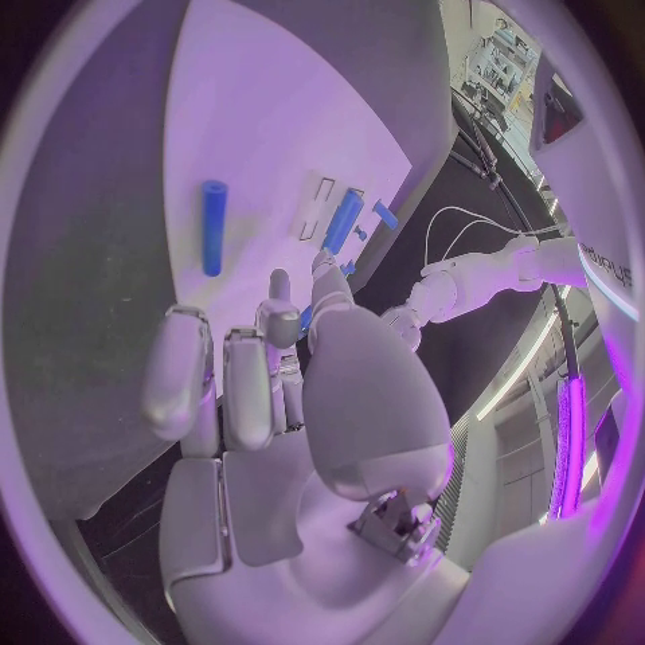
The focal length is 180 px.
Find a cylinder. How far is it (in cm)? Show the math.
Position in the image: (214, 226)
Endpoints: (215, 180), (215, 276)
Apparent size = 276 - 180 = 96 px
True size ≈ 5.0 cm
Distance = focal length * true size / apparent size = 180 * 5.0 / 96 = 9.4 cm
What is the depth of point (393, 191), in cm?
29.6
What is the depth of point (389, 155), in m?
0.201
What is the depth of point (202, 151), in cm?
6.8
